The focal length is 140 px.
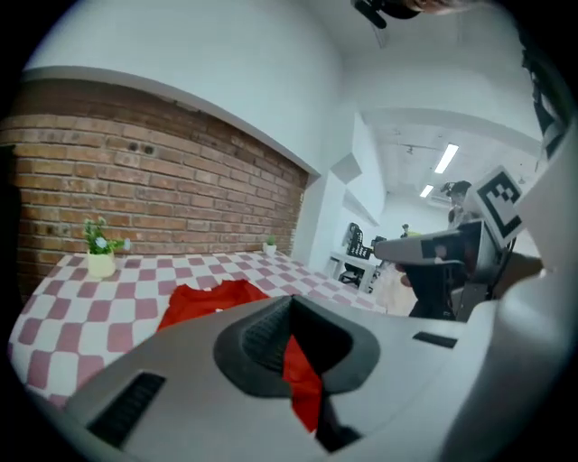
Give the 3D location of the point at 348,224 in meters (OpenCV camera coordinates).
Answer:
(1.021, -0.112, 2.273)

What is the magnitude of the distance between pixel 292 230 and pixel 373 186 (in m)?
2.56

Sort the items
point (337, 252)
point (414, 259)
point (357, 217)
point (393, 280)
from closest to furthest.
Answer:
point (414, 259)
point (337, 252)
point (357, 217)
point (393, 280)

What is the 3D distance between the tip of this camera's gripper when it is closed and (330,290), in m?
0.57

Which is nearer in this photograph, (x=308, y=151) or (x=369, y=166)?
(x=308, y=151)

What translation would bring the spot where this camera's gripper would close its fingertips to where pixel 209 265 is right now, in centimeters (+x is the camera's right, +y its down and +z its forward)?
(-36.7, 10.6, 44.4)

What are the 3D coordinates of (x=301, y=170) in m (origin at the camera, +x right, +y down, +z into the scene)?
(0.094, -0.491, 1.063)

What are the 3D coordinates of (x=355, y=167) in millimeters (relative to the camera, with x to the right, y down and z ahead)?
(585, -565, 1083)

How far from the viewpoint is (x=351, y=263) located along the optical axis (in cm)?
134.6

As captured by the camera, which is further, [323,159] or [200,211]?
[323,159]

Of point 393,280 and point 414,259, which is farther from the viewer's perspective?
point 393,280

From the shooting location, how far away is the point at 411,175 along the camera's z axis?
10.324 feet

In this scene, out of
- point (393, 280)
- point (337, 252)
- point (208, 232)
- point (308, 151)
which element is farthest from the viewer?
point (393, 280)

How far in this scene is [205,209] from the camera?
611mm

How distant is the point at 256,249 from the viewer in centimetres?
91.4

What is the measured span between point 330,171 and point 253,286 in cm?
100.8

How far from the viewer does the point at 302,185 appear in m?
1.12

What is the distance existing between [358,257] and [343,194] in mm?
719

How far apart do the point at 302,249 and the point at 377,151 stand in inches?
117.85

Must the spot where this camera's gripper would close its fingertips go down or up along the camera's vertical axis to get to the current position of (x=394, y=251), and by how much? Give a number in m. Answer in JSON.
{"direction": "up", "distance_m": 0.029}

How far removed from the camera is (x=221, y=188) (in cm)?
64.6

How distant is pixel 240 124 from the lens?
0.53 metres

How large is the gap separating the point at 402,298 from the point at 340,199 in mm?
2812

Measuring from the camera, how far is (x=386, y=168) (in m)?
3.30

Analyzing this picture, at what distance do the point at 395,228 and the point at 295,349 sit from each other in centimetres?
610.2

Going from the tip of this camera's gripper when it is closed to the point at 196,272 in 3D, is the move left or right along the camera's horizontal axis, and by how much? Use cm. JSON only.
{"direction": "left", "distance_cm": 37.8}

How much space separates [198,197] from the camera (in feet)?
1.87
